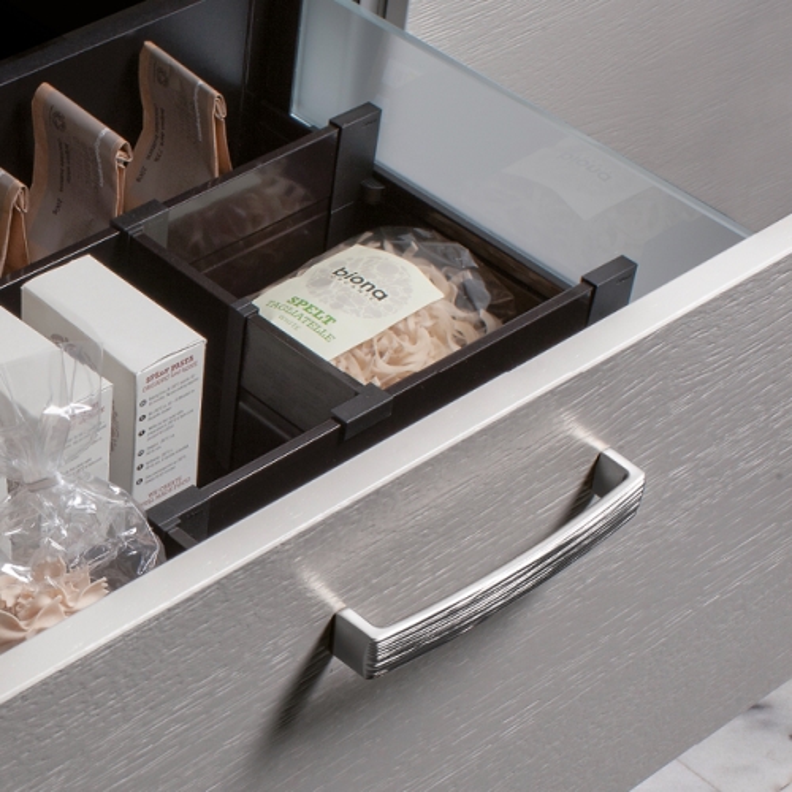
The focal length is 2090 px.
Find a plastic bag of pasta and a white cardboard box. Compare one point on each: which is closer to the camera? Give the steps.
Plastic bag of pasta: at (387, 304), depth ≈ 144.6 cm
White cardboard box: at (133, 373), depth ≈ 125.4 cm
Compare the depths: 125.4 < 144.6
Closer: white cardboard box
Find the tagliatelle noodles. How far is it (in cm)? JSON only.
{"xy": [433, 319], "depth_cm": 146.7}
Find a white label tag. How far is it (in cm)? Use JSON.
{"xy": [347, 300], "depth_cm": 144.4}
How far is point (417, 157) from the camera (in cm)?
157.1
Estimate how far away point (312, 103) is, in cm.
159.8
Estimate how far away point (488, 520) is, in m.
1.185
